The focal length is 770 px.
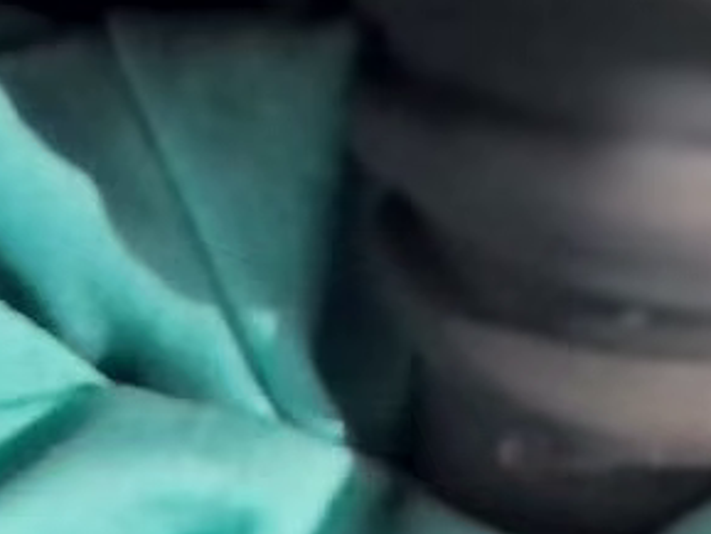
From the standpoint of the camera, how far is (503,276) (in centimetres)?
7.1

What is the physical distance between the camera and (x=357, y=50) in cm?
7.6

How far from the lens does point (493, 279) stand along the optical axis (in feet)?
0.23

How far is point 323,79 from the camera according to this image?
0.08 metres

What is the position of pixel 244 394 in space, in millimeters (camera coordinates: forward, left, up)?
(71, 10, -12)

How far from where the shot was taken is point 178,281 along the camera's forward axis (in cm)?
7.0

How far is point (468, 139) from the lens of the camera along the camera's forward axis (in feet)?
0.22

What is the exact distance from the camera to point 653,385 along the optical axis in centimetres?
7.0

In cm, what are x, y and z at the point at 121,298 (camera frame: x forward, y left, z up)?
(7.0, 2.1, -0.3)

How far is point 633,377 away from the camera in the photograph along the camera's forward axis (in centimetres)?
7.1

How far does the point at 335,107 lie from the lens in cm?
7.6

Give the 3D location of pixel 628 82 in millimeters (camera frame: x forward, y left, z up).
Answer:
(61, -19, 13)
